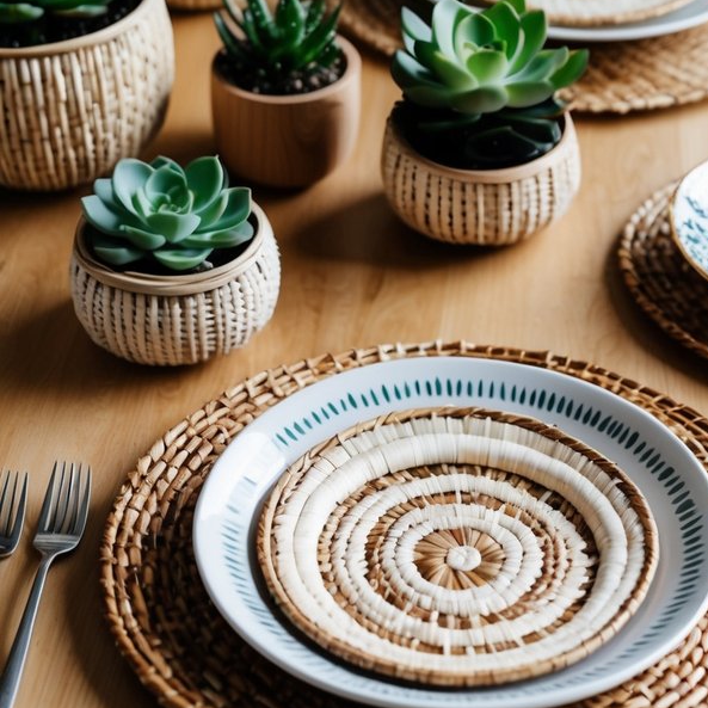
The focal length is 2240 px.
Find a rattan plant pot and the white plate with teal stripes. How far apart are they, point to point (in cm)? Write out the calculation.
Rattan plant pot: pixel (177, 302), depth ≈ 125.9 cm
White plate with teal stripes: pixel (472, 387), depth ≈ 126.8 cm
Difference across the image ≈ 17.2 cm
Depth difference = 126.8 − 125.9 = 0.9 cm
Distance = √(difference across the image² + depth difference²) = √(17.2² + 0.9²) = 17.2 cm
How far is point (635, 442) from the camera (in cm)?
122.6
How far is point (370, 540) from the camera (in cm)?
118.1
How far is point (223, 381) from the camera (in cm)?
130.0
